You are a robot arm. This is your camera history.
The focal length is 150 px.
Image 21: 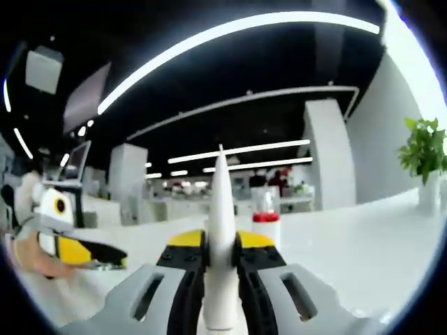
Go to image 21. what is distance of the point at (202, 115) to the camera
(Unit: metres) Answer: 3.3 metres
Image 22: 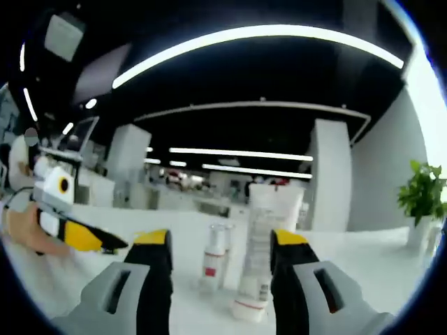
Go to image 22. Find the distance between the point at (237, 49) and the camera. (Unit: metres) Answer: 1.7 metres
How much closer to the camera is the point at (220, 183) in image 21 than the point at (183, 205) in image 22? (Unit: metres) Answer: 2.6 metres
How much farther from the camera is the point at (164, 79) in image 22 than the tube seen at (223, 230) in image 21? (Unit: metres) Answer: 2.4 metres
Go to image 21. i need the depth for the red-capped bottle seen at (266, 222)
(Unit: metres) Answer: 0.2 metres
